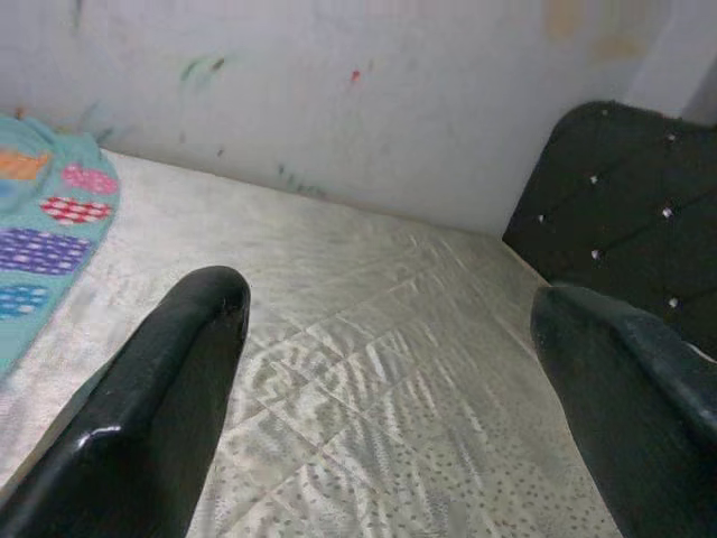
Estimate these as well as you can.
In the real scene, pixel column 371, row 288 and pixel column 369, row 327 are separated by 16.4 centimetres, point to point.
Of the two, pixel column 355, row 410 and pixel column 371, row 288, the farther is pixel column 371, row 288.
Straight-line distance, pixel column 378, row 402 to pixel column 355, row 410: 4.5 centimetres.
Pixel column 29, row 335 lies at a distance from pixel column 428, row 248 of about 100.2 centimetres.
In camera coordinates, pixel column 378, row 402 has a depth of 69.8 centimetres.
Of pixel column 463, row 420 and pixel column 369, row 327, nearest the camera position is pixel column 463, row 420.
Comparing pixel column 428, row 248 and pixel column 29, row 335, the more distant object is pixel column 428, row 248.
